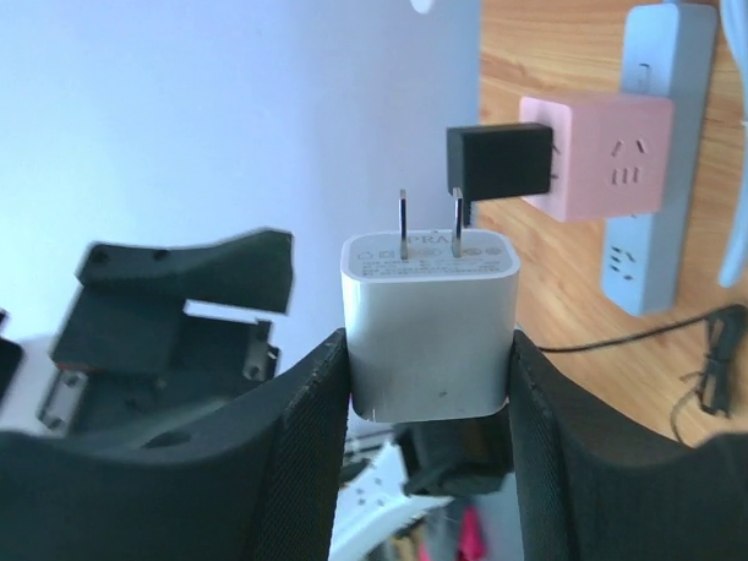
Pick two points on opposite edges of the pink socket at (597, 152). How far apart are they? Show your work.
Actual span ≈ 6.1 cm
Edges: (596, 95), (600, 218)
Span in the image = √((600 - 596)² + (218 - 95)²) = 123 px
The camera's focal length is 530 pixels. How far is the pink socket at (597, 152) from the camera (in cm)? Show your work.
Distance = focal length × actual span / span in the image = 530 × 6.1 / 123 = 26.3 cm
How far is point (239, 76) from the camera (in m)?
0.569
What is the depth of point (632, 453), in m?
0.064
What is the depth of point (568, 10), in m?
0.393
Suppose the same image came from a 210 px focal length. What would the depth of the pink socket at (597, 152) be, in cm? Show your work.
Distance = focal length × actual span / span in the image = 210 × 6.1 / 123 = 10.4 cm
